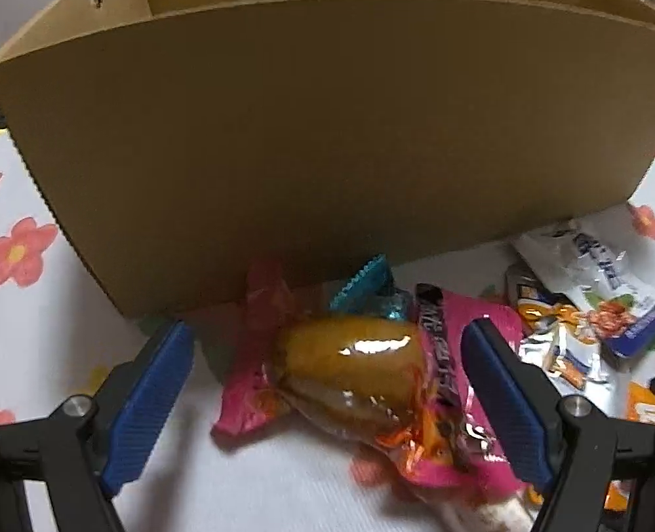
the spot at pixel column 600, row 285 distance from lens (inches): 6
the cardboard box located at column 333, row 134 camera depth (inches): 4
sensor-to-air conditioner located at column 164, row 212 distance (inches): Not found.
